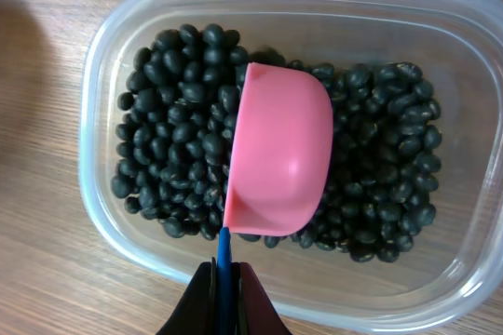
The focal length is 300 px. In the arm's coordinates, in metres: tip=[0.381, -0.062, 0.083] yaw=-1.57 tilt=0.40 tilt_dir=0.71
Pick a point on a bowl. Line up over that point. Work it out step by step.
Bowl: pixel (459, 36)
Where the gripper would land: (267, 204)
Error right in the picture ≈ 0.093 m
Error up in the picture ≈ 0.092 m
Picture right, in the arm's axes = (cos(yaw), sin(yaw)) = (cos(-1.57), sin(-1.57)) = (0.001, -1.000)
Picture up, in the arm's axes = (-sin(yaw), cos(yaw)) = (1.000, 0.001)
Move = error right × picture right + error up × picture up = 0.093 × (0.001, -1.000) + 0.092 × (1.000, 0.001) = (0.092, -0.093) m
Goal = tip + move = (0.381, -0.062) + (0.092, -0.093) = (0.473, -0.155) m
Length of the move = √(0.092² + (-0.093)²) = 0.131 m
Already lined up (within 0.02 m)? 0.131 ≥ 0.02, so no
